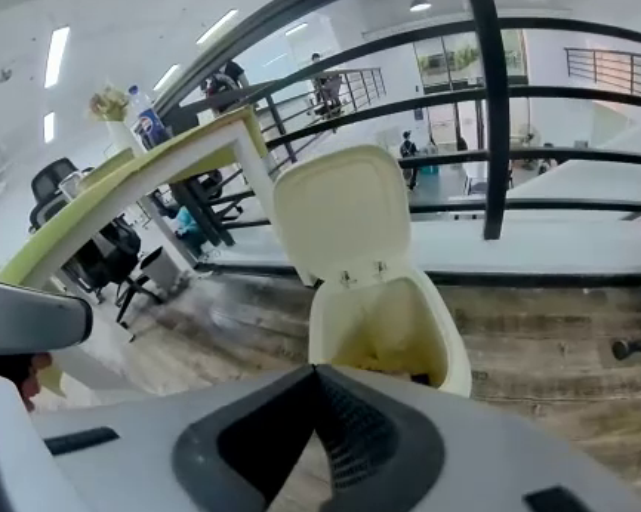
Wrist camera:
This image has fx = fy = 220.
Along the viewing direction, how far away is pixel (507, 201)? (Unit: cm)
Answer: around 60.5 cm
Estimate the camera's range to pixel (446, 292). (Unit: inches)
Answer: around 29.1 in
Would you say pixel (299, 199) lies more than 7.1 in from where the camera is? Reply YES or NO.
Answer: YES
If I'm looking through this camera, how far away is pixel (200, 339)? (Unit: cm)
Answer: around 99.0 cm
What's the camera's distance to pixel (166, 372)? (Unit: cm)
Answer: around 88.8 cm
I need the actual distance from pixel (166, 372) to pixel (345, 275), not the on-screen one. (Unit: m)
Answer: around 1.068 m
